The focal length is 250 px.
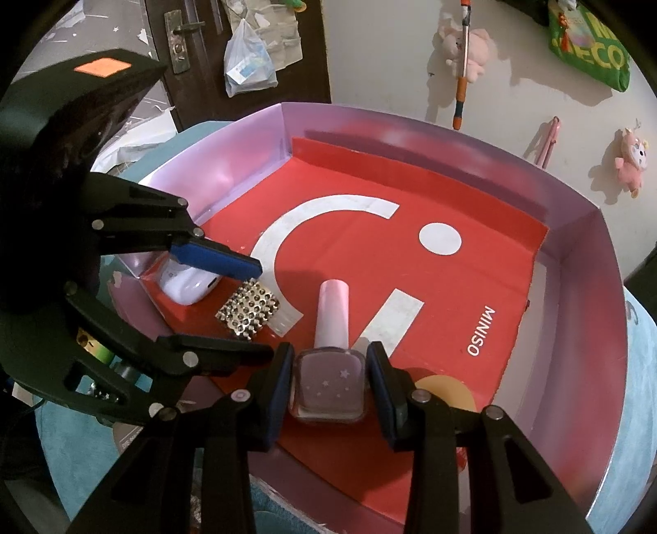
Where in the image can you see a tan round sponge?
(446, 392)

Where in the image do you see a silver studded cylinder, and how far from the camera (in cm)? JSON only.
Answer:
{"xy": [249, 314], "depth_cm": 12.7}

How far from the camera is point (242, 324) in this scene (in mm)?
125

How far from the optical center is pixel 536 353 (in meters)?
0.116

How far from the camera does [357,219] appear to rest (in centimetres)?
19.0

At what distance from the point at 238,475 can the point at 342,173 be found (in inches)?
9.39

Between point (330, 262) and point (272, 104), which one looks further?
point (272, 104)

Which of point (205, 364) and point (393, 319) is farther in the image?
point (393, 319)

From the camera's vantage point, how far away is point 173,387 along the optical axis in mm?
80

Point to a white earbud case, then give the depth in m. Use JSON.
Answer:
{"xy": [185, 284], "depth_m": 0.139}

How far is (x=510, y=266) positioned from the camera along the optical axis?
147 mm

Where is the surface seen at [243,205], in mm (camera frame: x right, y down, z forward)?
(-80, -75, 217)

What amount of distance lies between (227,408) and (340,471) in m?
0.067

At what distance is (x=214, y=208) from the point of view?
0.217 meters

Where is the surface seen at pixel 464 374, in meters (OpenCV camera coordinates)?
(0.073, 0.048, 0.116)

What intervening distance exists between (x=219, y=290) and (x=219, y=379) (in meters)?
0.062

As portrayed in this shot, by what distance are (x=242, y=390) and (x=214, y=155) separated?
20.9cm

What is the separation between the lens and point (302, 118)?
0.216m

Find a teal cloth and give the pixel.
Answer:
(641,411)

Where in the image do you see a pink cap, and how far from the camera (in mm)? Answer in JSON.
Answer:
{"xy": [332, 315], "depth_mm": 129}

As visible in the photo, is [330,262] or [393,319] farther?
[330,262]

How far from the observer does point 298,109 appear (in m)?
0.210
